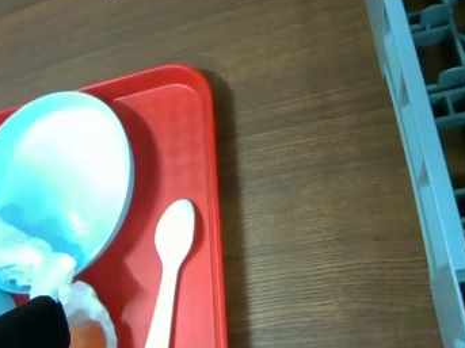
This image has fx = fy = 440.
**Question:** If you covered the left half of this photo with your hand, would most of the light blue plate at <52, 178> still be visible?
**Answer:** no

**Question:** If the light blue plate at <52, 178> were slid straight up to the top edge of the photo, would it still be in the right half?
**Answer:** no

